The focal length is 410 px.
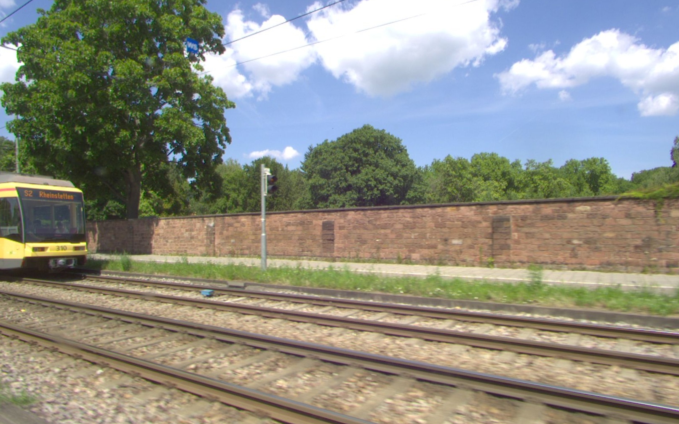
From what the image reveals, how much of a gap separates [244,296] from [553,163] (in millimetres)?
72708

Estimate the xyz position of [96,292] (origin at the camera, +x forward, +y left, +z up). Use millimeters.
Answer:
(11227, 6468, -2060)

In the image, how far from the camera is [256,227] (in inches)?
769

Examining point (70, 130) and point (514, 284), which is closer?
point (514, 284)

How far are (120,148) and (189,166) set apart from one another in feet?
14.8

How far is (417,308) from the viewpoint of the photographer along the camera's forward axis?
8366 mm

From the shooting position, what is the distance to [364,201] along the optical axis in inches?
2668

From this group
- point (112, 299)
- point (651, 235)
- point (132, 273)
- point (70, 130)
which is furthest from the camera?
point (70, 130)

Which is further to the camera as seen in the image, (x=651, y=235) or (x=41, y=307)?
(x=651, y=235)

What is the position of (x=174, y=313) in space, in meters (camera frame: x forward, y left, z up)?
(8.15, 3.21, -1.92)

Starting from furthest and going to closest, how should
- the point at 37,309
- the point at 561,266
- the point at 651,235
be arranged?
the point at 561,266 > the point at 651,235 > the point at 37,309

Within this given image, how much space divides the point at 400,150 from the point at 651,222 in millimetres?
57919

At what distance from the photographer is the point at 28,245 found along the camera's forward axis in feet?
43.9

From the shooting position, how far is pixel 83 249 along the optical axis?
14.5m

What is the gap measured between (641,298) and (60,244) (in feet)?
52.1

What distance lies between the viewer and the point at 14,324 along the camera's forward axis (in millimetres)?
7342

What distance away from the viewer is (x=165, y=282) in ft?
39.5

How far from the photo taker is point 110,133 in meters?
21.5

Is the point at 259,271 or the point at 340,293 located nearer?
the point at 340,293

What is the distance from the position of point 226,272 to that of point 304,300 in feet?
13.0

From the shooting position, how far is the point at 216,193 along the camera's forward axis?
100ft

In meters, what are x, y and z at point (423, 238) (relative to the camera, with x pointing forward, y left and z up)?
(14.77, -3.02, -0.90)

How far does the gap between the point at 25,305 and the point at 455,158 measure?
7479 cm
